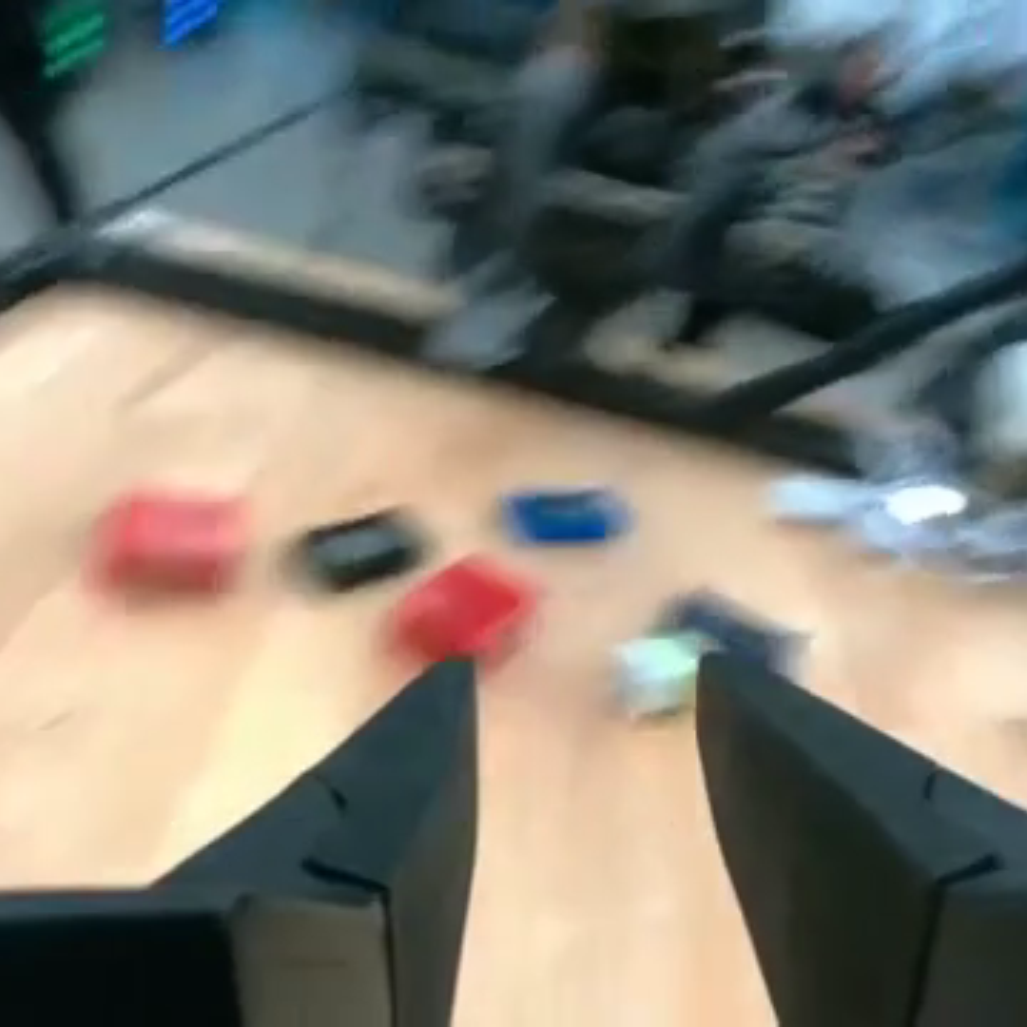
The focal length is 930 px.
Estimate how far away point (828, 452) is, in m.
0.685
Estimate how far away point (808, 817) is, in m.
0.076
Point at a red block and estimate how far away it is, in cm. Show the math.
Location: (463, 614)
Endpoints: (417, 585), (514, 645)
Span in the image = sqrt((514 - 417)^2 + (645 - 585)^2) = 114 px
Real span ≈ 5.2 cm
Depth = focal length * real span / span in the image = 930 * 5.2 / 114 = 42.4 cm
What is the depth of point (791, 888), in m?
0.080
